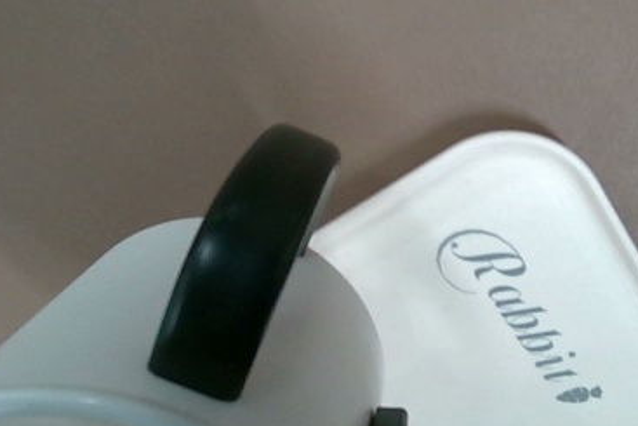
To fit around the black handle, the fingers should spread 0.015 meters.
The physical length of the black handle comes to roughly 0.048 meters.
